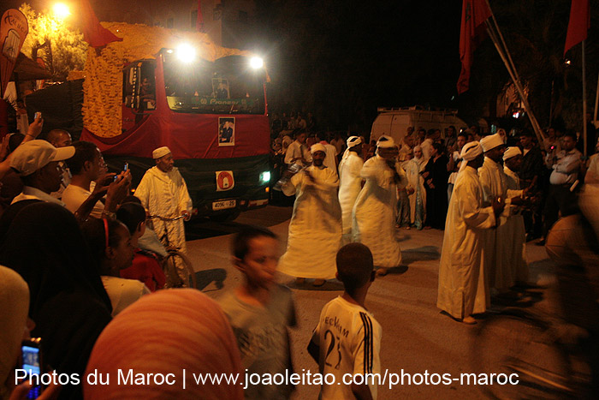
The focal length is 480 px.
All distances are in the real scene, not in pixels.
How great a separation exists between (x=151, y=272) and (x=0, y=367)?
85.3 inches

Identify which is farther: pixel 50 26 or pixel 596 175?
pixel 50 26

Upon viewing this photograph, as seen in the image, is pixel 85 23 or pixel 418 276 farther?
pixel 85 23

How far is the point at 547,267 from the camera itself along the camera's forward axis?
7691mm

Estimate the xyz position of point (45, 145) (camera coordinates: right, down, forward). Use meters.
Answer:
(-1.66, -0.36, 3.16)

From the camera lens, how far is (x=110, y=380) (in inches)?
44.2

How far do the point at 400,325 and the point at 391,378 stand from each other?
116 centimetres

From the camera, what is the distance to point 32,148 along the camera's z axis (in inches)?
122

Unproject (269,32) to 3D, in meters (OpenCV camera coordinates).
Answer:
(-1.80, -9.87, 28.62)

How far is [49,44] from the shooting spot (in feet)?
65.9

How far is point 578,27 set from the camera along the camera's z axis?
9.49 m

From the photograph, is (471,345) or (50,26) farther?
(50,26)

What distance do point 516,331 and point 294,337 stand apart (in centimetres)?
218

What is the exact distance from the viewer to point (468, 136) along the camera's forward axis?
36.1 ft

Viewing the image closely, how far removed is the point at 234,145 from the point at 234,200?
1.11 metres

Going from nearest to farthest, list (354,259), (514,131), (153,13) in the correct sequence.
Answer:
(354,259) → (514,131) → (153,13)

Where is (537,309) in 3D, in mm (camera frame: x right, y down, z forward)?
(2131, 980, 4328)

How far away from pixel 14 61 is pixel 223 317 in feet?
25.8

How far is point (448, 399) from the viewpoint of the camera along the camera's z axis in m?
3.97

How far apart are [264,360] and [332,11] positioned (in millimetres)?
22326

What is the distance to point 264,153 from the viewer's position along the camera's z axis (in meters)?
10.5

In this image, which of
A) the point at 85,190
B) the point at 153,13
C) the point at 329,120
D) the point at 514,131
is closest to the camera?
the point at 85,190

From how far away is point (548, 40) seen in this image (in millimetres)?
15961
